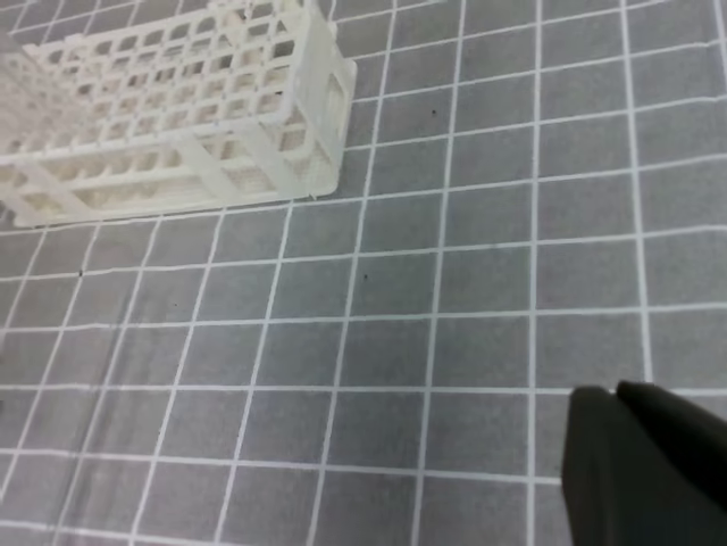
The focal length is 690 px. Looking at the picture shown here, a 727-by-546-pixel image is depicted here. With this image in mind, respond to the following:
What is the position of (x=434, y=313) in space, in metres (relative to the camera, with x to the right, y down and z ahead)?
(0.040, 0.010, 0.335)

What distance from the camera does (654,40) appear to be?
1.212ft

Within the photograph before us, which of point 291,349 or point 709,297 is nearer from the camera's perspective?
point 709,297

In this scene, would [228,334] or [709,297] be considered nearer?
[709,297]

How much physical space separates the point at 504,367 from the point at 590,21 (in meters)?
0.21

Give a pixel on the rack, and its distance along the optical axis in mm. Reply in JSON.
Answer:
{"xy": [181, 108], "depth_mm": 383}

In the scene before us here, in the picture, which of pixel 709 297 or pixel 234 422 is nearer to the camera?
pixel 709 297

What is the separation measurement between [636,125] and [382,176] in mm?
133

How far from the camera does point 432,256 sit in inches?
13.84

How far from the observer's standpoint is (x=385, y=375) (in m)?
0.33

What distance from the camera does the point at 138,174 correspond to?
0.41m

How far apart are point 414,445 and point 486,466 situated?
0.109ft

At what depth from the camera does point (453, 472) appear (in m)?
0.29

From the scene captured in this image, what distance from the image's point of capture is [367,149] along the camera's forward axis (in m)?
0.40

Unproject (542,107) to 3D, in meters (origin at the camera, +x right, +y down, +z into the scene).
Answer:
(0.103, -0.099, 0.373)

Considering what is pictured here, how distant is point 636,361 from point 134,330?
0.871 ft

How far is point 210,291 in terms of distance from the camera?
1.284 ft

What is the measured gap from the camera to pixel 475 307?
1.081ft
